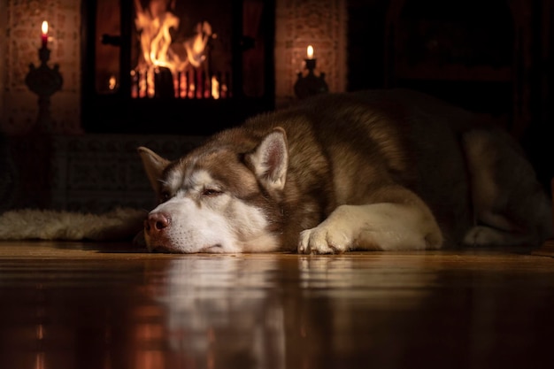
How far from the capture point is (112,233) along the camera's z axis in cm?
351

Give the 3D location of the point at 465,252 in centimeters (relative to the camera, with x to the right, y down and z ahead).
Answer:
(56, 20, 265)

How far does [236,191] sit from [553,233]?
4.89ft

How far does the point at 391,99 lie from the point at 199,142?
243 cm

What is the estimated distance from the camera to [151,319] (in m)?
0.88

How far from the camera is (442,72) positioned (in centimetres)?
593

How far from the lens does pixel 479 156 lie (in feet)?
10.7

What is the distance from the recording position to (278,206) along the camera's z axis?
105 inches

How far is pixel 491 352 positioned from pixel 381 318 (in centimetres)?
23

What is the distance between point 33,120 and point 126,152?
0.67m

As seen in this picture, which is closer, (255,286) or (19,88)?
(255,286)

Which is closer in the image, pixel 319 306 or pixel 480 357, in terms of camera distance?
pixel 480 357

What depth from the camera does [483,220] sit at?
3354 mm

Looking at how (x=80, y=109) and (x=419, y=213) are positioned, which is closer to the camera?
(x=419, y=213)

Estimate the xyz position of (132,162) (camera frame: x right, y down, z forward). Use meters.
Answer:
(-0.89, -0.14, 5.47)

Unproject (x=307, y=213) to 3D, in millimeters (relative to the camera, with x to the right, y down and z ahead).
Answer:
(93, 89, 2703)

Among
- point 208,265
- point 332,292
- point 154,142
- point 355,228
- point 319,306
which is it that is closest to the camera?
point 319,306

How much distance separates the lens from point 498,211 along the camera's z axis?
3332mm

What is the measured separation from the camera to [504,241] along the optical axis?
130 inches

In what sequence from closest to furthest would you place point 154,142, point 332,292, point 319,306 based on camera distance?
point 319,306 < point 332,292 < point 154,142

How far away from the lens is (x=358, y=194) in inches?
111

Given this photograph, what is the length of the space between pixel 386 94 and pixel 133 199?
2.54 metres

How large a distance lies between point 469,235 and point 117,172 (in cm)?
279
